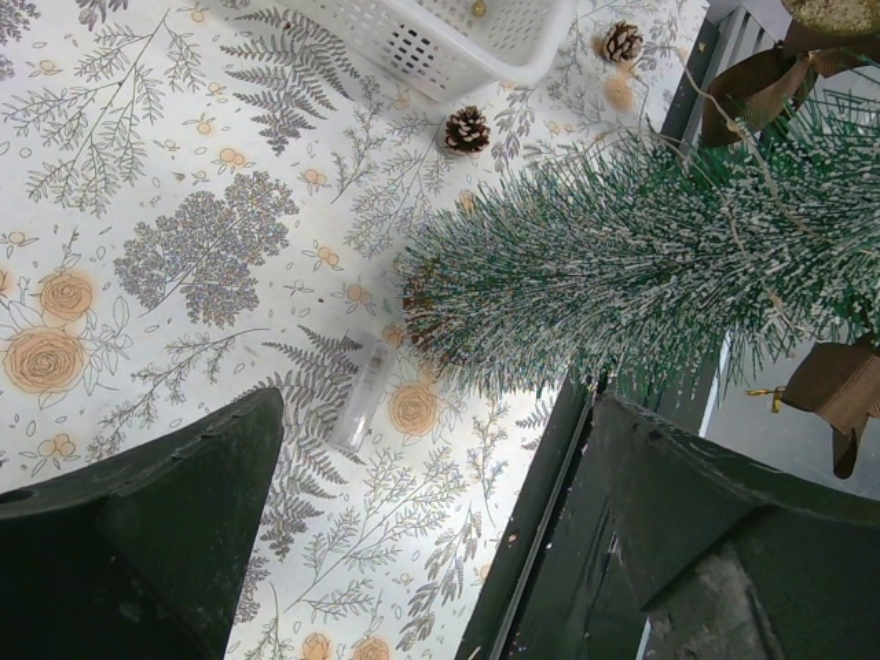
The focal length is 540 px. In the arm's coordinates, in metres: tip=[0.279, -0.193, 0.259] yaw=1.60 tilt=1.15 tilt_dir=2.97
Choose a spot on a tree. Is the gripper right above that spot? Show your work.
Tree: pixel (627, 257)
Where the gripper would land: (292, 438)
Gap right in the image ≈ 0.083 m
Gap up in the image ≈ 0.061 m
Image right, in the arm's axes = (cos(yaw), sin(yaw)) = (cos(1.60), sin(1.60)) = (-0.029, 1.000)
Image up, in the arm's axes = (-sin(yaw), cos(yaw)) = (-1.000, -0.029)
Move = gap right × image right + gap up × image up = 0.083 × (-0.029, 1.000) + 0.061 × (-1.000, -0.029) = (-0.063, 0.081) m
Target = tip + move = (0.279, -0.193) + (-0.063, 0.081) = (0.216, -0.112) m
Length of the move = √((-0.063)² + 0.081²) = 0.103 m
Lined up (within 0.02 m)? 0.103 ≥ 0.02, so no
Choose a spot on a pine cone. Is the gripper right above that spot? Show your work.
Pine cone: pixel (465, 127)
Where the gripper would land: (292, 438)
Gap right in the image ≈ 0.113 m
Gap up in the image ≈ 0.251 m
Image right, in the arm's axes = (cos(yaw), sin(yaw)) = (cos(1.60), sin(1.60)) = (-0.029, 1.000)
Image up, in the arm's axes = (-sin(yaw), cos(yaw)) = (-1.000, -0.029)
Move = gap right × image right + gap up × image up = 0.113 × (-0.029, 1.000) + 0.251 × (-1.000, -0.029) = (-0.254, 0.106) m
Target = tip + move = (0.279, -0.193) + (-0.254, 0.106) = (0.025, -0.087) m
Length of the move = √((-0.254)² + 0.106²) = 0.275 m
Lined up (within 0.02 m)? 0.275 ≥ 0.02, so no
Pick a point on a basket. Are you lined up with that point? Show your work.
Basket: pixel (432, 44)
Where the gripper would land: (292, 438)
Gap right in the image ≈ 0.063 m
Gap up in the image ≈ 0.273 m
Image right, in the arm's axes = (cos(yaw), sin(yaw)) = (cos(1.60), sin(1.60)) = (-0.029, 1.000)
Image up, in the arm's axes = (-sin(yaw), cos(yaw)) = (-1.000, -0.029)
Move = gap right × image right + gap up × image up = 0.063 × (-0.029, 1.000) + 0.273 × (-1.000, -0.029) = (-0.275, 0.055) m
Target = tip + move = (0.279, -0.193) + (-0.275, 0.055) = (0.004, -0.138) m
Length of the move = √((-0.275)² + 0.055²) = 0.280 m
Lined up (within 0.02 m)? 0.280 ≥ 0.02, so no
